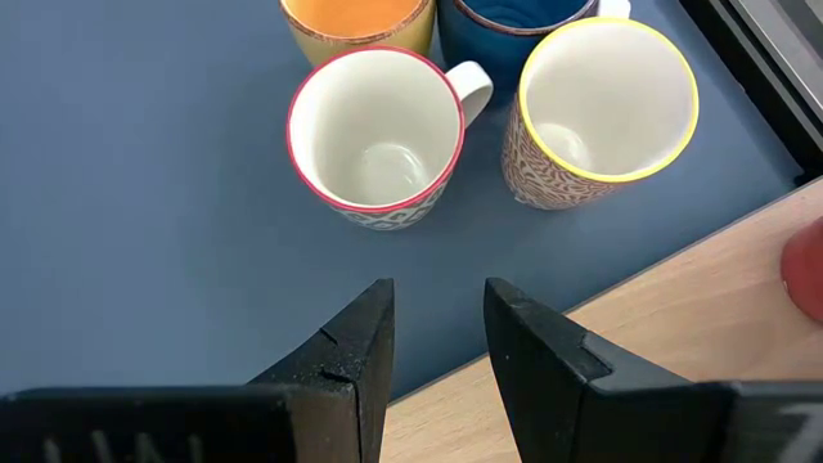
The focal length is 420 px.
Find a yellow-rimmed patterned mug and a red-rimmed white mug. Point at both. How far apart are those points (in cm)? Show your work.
Yellow-rimmed patterned mug: at (605, 108), depth: about 25.3 cm
Red-rimmed white mug: at (381, 111), depth: about 25.2 cm
Gap across the image: about 13.6 cm
Depth gap = 25.3 - 25.2 = 0.1 cm
Distance = sqrt(gap across the image^2 + depth gap^2) = sqrt(13.6^2 + 0.1^2) = 13.6 cm
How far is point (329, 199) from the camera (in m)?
0.195
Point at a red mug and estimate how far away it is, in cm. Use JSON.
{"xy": [801, 263], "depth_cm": 22.6}
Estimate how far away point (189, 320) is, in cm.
29.0
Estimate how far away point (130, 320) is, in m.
0.291
